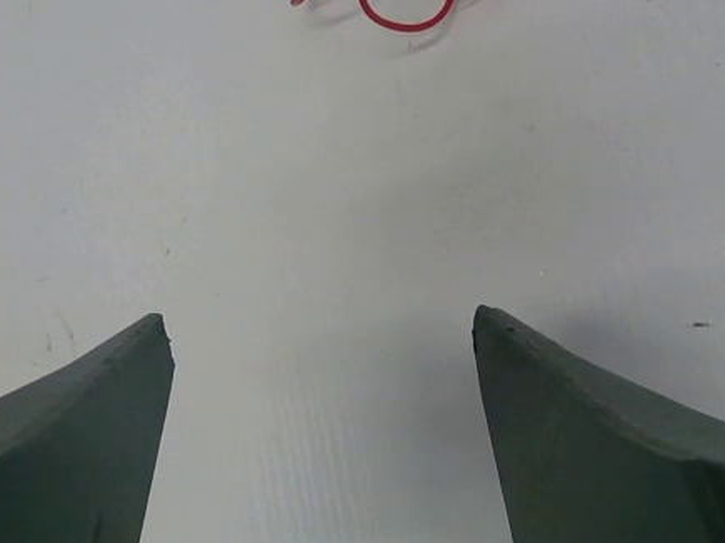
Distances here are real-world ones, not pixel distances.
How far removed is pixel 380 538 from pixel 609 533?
161 mm

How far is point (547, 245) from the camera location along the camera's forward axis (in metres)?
0.222

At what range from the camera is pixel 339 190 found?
260mm

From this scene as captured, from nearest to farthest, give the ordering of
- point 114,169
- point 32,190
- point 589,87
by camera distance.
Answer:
point 589,87 < point 114,169 < point 32,190

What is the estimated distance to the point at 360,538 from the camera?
9.21 inches

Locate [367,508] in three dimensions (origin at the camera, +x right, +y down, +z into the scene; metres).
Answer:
(0.001, 0.084, 0.234)

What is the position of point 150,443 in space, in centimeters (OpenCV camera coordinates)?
(-4.3, 3.5, 13.1)

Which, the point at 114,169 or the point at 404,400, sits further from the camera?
the point at 114,169

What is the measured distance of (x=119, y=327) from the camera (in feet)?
0.983

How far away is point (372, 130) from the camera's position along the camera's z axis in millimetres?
257

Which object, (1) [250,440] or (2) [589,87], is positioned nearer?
(2) [589,87]

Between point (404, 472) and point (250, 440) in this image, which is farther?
point (250, 440)

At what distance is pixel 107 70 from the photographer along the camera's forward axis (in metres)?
0.331

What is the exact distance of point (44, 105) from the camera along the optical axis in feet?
1.147

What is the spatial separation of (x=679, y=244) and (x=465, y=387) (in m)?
0.082

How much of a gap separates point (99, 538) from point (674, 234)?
0.181 m

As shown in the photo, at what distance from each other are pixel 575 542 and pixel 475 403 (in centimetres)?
13.0

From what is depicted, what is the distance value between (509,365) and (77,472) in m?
0.077

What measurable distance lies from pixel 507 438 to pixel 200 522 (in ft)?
0.589

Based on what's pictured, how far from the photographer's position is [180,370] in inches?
11.02

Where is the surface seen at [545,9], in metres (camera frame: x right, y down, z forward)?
(0.066, -0.095, 0.234)

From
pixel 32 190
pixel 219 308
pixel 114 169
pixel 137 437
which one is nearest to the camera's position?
pixel 137 437

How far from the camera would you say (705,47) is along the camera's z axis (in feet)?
0.687
